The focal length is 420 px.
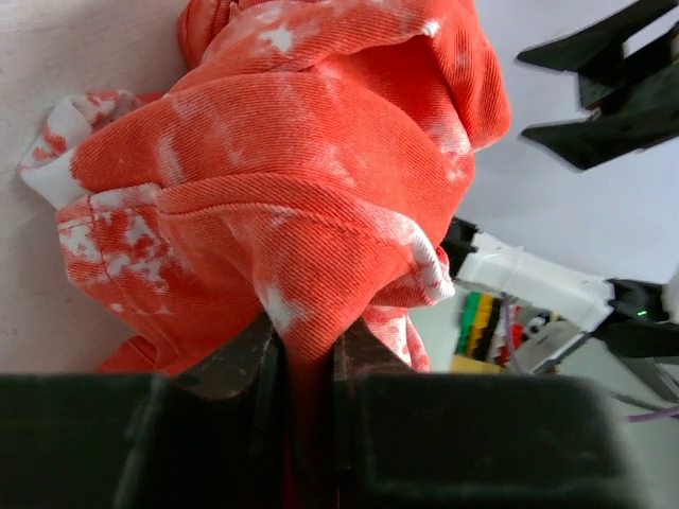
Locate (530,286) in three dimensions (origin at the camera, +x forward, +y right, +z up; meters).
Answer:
(0.563, 0.271, -0.038)

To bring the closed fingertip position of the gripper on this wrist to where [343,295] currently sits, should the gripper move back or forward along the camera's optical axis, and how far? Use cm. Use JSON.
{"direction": "back", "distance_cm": 5.2}

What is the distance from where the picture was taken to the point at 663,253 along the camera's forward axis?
72.1 cm

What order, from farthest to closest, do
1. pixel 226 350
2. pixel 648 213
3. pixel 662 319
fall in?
pixel 648 213 → pixel 662 319 → pixel 226 350

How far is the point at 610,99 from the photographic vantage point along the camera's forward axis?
38.3 centimetres

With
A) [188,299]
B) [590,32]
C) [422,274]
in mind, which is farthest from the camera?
[590,32]

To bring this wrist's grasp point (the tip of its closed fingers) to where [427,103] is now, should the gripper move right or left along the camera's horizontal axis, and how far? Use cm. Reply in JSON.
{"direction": "right", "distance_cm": 3.5}

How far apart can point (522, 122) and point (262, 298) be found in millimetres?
736

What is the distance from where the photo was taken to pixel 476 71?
0.407 feet

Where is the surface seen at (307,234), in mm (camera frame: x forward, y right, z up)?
(96, -6, 5)

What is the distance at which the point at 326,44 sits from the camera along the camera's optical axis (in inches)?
4.38

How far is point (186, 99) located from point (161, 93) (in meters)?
0.106

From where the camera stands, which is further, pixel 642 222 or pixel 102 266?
pixel 642 222

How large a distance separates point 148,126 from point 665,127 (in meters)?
0.379

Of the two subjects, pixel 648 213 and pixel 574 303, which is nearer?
pixel 574 303

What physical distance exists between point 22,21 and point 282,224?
0.129 metres

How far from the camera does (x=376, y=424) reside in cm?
3.4

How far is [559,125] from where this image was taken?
354mm

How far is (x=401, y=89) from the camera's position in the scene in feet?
0.410

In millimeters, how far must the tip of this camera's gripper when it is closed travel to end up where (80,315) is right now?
121

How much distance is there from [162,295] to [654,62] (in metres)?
0.439

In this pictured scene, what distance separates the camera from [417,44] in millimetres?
120

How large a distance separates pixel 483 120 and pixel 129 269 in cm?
13.0

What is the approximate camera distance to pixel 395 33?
11.0 cm

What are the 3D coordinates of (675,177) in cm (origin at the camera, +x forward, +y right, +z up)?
(65.7, 54.8, 12.9)

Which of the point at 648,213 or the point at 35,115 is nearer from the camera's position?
the point at 35,115

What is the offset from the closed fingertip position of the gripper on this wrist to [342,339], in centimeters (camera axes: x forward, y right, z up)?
(-5.0, 0.8, -0.3)
